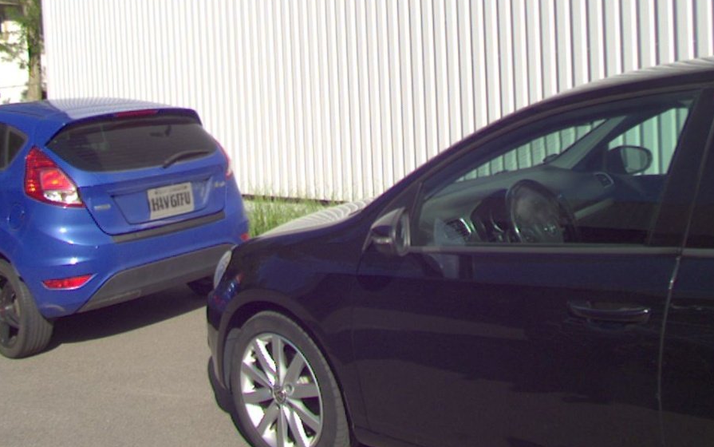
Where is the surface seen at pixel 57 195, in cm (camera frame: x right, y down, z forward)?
(-171, -15, 448)

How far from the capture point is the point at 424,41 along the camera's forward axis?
7.98 m

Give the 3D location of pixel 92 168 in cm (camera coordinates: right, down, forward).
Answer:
(-151, -30, 447)

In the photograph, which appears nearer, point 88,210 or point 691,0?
point 88,210

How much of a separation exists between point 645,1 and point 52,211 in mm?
4871

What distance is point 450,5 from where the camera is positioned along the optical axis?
770 cm

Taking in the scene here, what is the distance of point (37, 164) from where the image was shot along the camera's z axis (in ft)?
14.5

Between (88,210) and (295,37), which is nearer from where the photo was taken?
(88,210)

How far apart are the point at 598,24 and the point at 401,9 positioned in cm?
214

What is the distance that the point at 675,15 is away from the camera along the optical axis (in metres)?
6.35

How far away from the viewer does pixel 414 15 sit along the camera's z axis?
8.00 meters

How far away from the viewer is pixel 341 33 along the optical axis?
341 inches

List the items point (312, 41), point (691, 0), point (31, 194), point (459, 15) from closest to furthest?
point (31, 194), point (691, 0), point (459, 15), point (312, 41)

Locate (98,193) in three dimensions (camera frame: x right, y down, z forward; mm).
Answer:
(-1446, -163, 4398)

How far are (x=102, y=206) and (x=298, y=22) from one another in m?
5.17

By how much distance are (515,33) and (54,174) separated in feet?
15.0

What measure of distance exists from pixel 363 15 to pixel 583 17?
2.50m

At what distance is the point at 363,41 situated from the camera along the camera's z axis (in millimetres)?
8477

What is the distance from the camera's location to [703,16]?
6.24m

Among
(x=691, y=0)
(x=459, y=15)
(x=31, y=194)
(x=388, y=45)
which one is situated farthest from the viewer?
(x=388, y=45)

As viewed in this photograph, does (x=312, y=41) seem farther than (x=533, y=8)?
Yes

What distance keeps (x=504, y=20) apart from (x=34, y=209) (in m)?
4.68

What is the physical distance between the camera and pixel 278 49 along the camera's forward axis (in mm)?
9351
